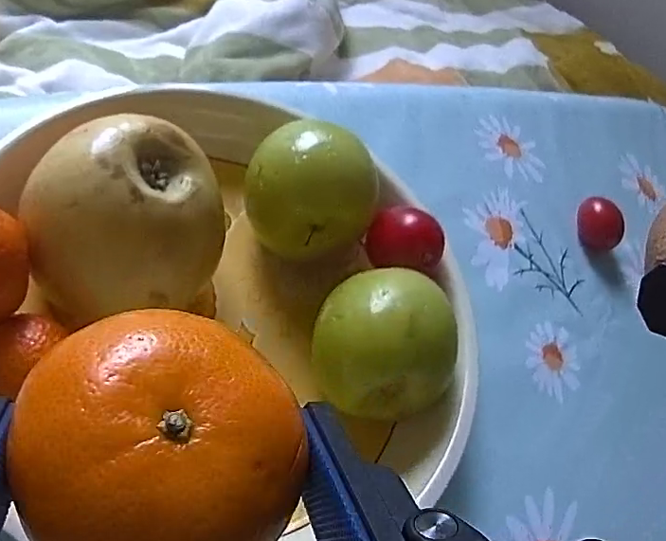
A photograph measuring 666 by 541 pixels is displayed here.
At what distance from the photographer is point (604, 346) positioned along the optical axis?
0.303m

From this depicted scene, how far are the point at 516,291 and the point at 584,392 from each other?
2.52 inches

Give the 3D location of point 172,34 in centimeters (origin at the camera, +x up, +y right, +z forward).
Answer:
(25.3, -16.0, 57.1)

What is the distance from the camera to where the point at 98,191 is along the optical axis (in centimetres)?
15.7

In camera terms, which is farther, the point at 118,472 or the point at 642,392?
the point at 642,392

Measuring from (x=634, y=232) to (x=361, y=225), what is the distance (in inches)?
9.93

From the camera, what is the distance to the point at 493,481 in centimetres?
23.5

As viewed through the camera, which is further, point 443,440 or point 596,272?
point 596,272

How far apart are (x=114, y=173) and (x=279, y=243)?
7.6 centimetres

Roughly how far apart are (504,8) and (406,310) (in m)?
0.830

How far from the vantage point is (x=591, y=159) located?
39.7cm

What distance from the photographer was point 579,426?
0.879ft

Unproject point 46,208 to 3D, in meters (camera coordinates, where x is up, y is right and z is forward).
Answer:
(0.019, -0.084, 0.158)

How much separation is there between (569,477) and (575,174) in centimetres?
20.8

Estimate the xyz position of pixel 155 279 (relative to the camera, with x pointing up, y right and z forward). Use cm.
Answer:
(-0.3, -5.3, 17.0)

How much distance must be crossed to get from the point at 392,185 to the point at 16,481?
19.4 centimetres

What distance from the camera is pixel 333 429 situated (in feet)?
0.355

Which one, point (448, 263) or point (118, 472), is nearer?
point (118, 472)

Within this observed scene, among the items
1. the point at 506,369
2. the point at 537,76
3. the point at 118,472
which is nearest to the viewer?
the point at 118,472

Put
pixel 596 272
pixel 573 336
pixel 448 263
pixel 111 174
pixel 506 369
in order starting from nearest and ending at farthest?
pixel 111 174
pixel 448 263
pixel 506 369
pixel 573 336
pixel 596 272

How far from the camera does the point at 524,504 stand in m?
0.235

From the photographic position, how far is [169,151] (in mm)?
177

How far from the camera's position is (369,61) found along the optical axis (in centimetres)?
66.4
